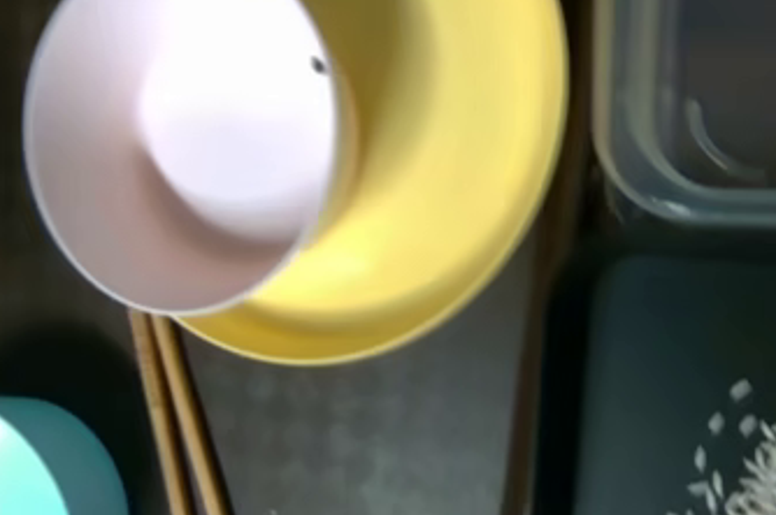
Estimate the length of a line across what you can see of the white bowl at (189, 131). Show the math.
True span ~ 11.3 cm
Edge pixels: (61, 5), (301, 245)
Apparent span = sqrt((301 - 61)**2 + (245 - 5)**2) = 339 px
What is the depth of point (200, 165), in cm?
29.3
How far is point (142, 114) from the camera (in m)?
0.292
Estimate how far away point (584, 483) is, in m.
0.259
